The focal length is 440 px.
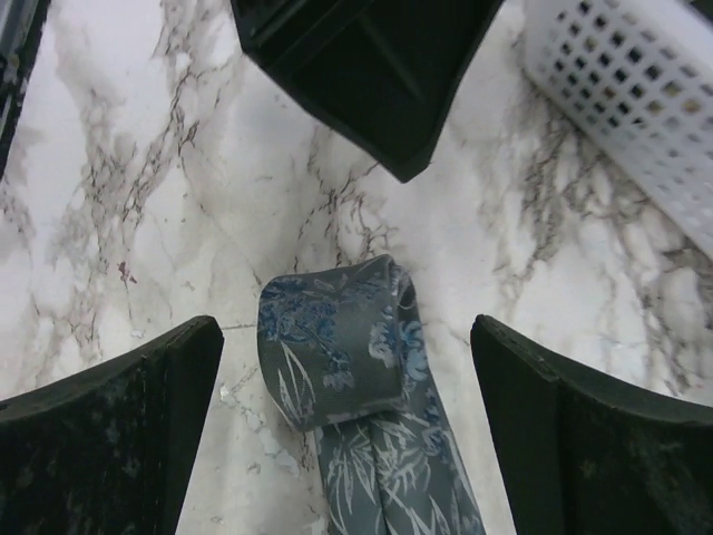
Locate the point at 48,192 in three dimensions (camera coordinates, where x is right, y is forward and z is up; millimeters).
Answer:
(-171, 237, 43)

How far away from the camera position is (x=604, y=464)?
0.068 metres

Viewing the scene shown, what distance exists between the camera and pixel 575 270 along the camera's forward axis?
0.757 feet

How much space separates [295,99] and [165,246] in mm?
153

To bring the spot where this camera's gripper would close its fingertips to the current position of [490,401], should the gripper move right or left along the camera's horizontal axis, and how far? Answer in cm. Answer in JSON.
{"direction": "right", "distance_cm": 4.4}

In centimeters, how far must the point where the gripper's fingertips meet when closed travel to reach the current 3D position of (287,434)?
8.1

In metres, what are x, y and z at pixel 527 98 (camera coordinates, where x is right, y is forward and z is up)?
(0.103, 0.266, 0.105)

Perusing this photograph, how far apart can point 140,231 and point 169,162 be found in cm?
4.3

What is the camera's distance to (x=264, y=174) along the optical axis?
244 millimetres

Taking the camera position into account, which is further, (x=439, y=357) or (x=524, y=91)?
(x=524, y=91)

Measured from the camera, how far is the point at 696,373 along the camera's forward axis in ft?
0.705

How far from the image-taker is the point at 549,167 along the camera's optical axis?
250 mm

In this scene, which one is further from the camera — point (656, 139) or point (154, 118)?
point (154, 118)

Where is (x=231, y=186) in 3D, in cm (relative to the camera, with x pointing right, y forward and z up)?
(-7.1, 24.1, 4.6)

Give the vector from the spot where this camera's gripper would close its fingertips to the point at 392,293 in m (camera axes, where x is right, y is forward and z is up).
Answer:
(0.017, 0.004, 0.011)

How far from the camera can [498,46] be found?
0.912ft

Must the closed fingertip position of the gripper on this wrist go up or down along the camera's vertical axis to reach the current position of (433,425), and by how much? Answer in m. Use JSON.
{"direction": "down", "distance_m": 0.049}

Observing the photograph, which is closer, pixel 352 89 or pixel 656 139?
pixel 352 89

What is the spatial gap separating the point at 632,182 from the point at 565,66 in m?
0.079

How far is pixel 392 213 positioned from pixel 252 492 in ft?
0.499

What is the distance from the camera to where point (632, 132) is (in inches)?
8.35

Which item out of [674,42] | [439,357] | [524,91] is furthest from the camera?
[524,91]

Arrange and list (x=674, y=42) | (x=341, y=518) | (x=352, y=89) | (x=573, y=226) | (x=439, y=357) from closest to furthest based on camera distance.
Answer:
1. (x=352, y=89)
2. (x=674, y=42)
3. (x=341, y=518)
4. (x=439, y=357)
5. (x=573, y=226)

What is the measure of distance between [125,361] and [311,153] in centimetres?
17.4

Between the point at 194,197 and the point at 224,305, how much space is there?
6.5cm

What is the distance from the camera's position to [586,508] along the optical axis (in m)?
0.074

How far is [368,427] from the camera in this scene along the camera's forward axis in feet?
0.642
